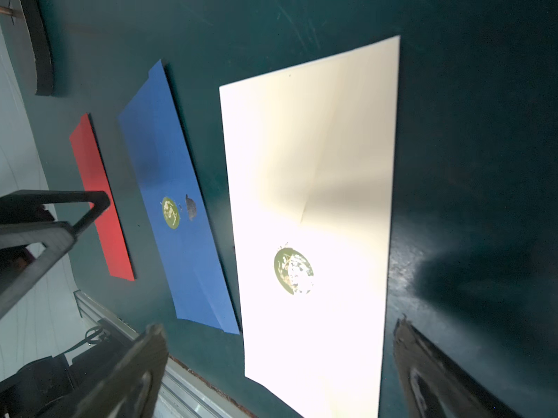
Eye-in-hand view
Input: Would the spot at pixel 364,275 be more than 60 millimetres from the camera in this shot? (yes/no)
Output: yes
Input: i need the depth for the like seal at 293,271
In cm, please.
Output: approx. 15.2 centimetres
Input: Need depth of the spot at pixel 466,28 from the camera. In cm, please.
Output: approx. 8.2 centimetres
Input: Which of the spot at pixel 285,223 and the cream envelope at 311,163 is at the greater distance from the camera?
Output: the spot at pixel 285,223
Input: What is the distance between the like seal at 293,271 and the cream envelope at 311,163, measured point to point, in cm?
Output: approx. 6.6 centimetres
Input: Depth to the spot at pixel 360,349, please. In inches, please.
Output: approx. 5.3 inches
